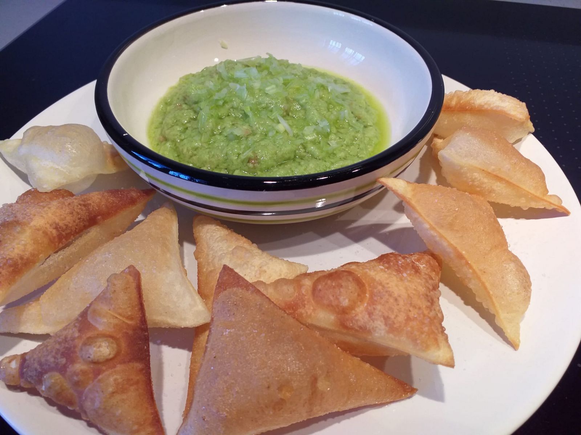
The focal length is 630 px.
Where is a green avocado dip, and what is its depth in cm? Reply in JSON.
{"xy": [266, 120], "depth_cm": 26.6}
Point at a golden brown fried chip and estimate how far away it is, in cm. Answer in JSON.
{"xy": [372, 306], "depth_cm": 20.3}
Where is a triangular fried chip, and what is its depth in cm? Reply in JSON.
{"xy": [236, 258], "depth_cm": 22.6}
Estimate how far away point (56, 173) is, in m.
0.24
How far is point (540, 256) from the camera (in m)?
0.24
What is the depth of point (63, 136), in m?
0.25
